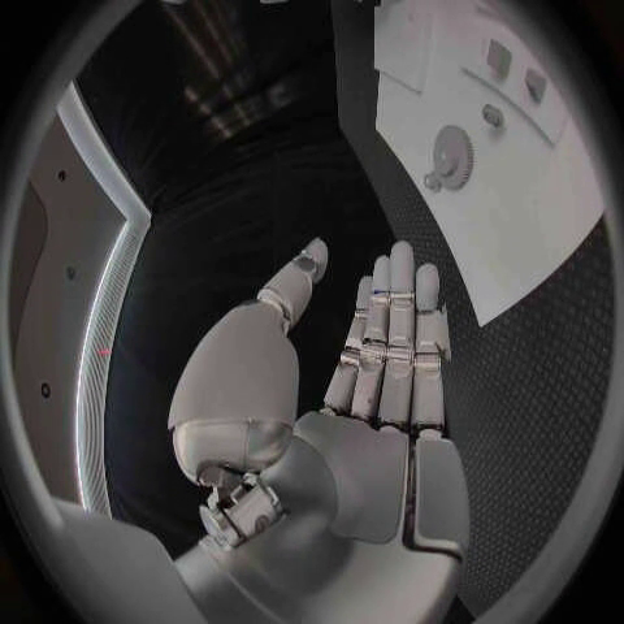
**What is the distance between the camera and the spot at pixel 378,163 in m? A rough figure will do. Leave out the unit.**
0.32

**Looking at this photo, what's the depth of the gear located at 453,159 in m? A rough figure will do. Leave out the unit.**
0.12

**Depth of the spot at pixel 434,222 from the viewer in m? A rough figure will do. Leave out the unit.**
0.20

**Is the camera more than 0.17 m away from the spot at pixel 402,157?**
Yes.

